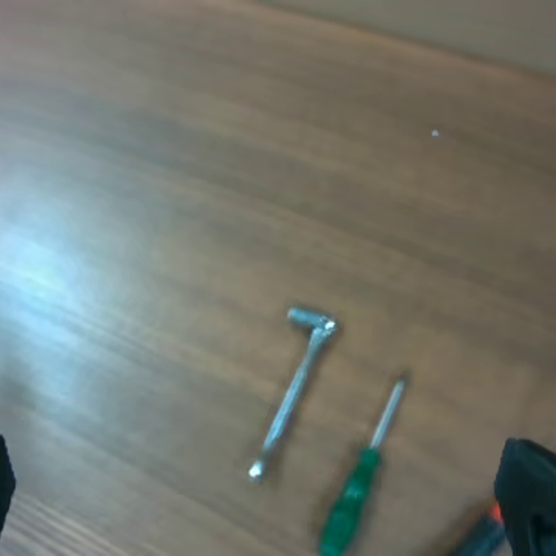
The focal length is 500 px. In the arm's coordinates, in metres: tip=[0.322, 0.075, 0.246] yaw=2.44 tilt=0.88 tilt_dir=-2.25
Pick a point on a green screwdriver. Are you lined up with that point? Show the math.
Green screwdriver: pixel (345, 511)
Spot straight below the gripper: (265, 503)
Error right in the image ≈ 0.050 m
Error up in the image ≈ -0.005 m
Image right, in the arm's axes = (cos(yaw), sin(yaw)) = (cos(2.44), sin(2.44)) = (-0.764, 0.645)
Image up, in the arm's axes = (-sin(yaw), cos(yaw)) = (-0.645, -0.764)
Move = error right × image right + error up × image up = 0.050 × (-0.764, 0.645) + (-0.005) × (-0.645, -0.764) = (-0.035, 0.036) m
Target = tip + move = (0.322, 0.075) + (-0.035, 0.036) = (0.287, 0.111) m
Length of the move = √((-0.035)² + 0.036²) = 0.050 m
Lined up (within 0.02 m)? 0.050 ≥ 0.02, so no
